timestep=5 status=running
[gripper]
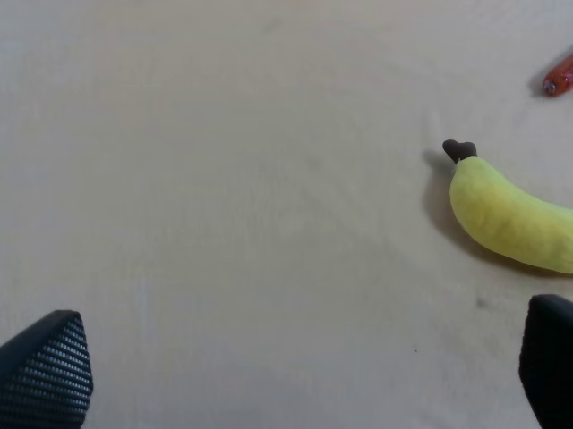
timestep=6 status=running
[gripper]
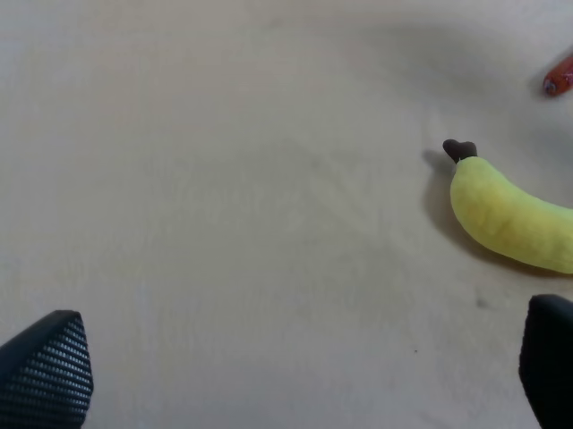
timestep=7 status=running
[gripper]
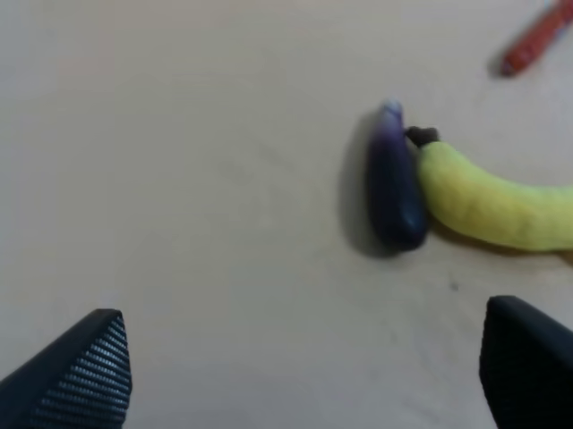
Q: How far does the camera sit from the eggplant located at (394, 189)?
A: 15.9 in.
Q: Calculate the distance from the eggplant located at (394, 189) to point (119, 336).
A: 12.3 in.
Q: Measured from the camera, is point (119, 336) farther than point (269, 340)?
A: Nope.
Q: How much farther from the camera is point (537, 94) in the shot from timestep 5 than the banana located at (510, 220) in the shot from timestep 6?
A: 5.5 in.
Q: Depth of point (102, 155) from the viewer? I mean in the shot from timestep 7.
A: 18.2 in.
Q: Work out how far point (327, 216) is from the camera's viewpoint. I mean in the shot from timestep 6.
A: 17.2 in.
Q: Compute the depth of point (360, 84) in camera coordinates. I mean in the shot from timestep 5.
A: 20.8 in.
